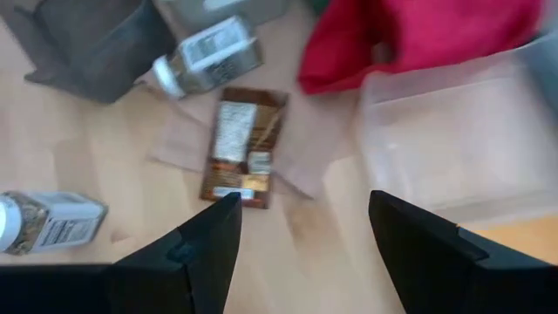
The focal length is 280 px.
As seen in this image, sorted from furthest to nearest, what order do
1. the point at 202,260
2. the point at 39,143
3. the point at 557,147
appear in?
the point at 39,143 > the point at 557,147 > the point at 202,260

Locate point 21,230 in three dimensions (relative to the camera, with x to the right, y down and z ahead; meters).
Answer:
(-0.198, 0.057, 0.216)

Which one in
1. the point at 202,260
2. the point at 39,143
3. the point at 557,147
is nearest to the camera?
the point at 202,260

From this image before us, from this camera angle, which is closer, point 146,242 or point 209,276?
point 209,276

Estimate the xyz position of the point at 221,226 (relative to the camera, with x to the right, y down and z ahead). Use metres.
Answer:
(-0.016, 0.019, 0.080)

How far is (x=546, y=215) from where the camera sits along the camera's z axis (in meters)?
0.26

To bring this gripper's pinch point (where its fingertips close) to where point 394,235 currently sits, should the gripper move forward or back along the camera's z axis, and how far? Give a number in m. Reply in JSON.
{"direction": "back", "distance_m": 0.022}

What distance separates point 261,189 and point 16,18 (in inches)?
13.09

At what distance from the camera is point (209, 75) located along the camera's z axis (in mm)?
295

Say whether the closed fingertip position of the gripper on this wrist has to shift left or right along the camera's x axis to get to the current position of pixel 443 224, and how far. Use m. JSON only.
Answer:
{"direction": "right", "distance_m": 0.033}

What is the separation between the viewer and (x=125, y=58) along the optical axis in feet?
0.98

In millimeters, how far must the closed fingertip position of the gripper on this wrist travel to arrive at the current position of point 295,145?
185

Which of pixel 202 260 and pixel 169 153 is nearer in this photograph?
pixel 202 260

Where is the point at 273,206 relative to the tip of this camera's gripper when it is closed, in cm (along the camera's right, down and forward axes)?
(-1.6, 3.3, 18.7)

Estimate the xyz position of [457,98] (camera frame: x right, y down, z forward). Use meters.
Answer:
(0.189, -0.063, 0.297)

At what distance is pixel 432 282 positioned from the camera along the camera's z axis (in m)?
0.07

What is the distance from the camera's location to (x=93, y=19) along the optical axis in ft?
1.15

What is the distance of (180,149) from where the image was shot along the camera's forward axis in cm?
31.4

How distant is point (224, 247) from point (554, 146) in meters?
0.35

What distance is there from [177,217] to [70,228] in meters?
0.10

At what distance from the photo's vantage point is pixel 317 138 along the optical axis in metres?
0.29

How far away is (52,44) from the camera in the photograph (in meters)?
0.34

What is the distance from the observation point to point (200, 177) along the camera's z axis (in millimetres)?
308

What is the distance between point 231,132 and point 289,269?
0.506 feet

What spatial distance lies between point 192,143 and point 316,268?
0.612 ft
